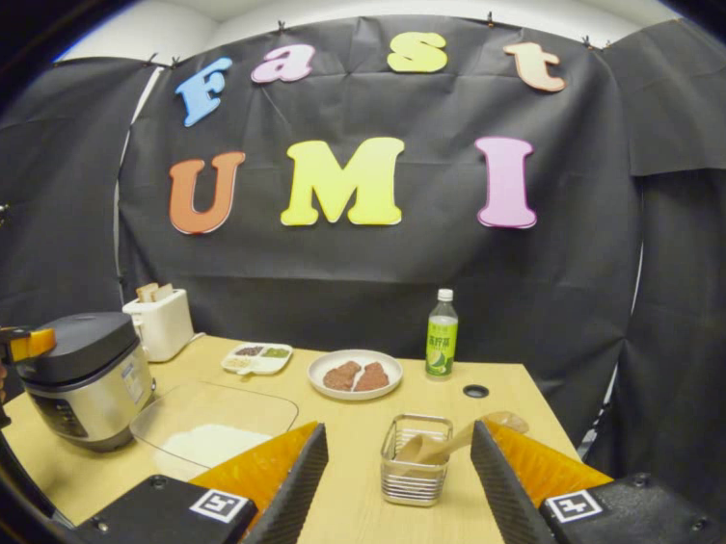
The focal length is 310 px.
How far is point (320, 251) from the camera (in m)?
0.864
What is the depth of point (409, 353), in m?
0.913
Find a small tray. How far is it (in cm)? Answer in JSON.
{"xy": [261, 364], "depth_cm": 67.1}
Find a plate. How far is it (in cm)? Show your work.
Location: (363, 356)
Endpoints: (308, 375), (402, 375)
Size in pixels = 402 - 308 = 94 px
True size ~ 20.5 cm
Distance from the camera = focal length * true size / size in pixels = 310 * 20.5 / 94 = 67.6 cm
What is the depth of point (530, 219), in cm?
76.5
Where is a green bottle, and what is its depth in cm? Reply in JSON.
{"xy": [441, 327], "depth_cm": 63.3}
